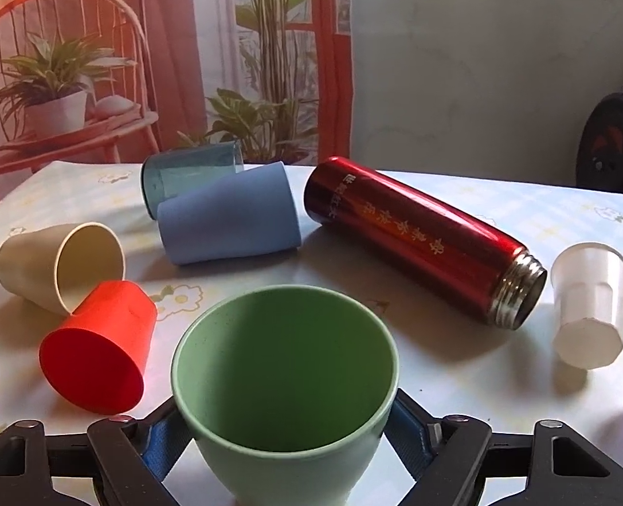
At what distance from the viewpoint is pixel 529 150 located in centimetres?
135.4

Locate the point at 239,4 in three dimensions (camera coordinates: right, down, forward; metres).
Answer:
(-0.154, -0.570, 0.847)

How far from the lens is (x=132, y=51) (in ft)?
2.62

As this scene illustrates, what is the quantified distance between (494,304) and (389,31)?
1.22 meters

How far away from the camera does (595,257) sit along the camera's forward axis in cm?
25.0

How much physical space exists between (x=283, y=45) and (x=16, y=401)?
94.3 centimetres

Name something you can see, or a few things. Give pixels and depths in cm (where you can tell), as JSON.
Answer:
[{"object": "green cup", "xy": [284, 389], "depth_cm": 15.2}, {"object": "white cup", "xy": [591, 304], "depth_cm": 22.7}, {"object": "red flask", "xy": [416, 235], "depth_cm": 29.3}, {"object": "clear blue tumbler", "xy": [189, 172]}, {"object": "grey-blue cup", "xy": [230, 218], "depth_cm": 32.0}, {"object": "flowered tablecloth", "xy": [424, 355], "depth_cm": 26.7}]

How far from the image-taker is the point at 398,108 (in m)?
1.36

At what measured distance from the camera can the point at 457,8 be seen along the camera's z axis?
113.9 cm

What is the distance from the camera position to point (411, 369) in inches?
10.14

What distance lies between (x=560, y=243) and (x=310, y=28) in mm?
823

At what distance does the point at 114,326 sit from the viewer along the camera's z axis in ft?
0.71

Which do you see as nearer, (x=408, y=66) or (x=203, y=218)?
(x=203, y=218)

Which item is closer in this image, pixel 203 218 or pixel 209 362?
pixel 209 362

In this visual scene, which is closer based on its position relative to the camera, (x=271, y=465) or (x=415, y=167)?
(x=271, y=465)

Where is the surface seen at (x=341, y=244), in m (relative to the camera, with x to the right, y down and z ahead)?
(0.026, -0.007, 0.368)

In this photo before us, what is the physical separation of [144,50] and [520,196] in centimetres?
79.2

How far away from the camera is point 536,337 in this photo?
0.27 metres
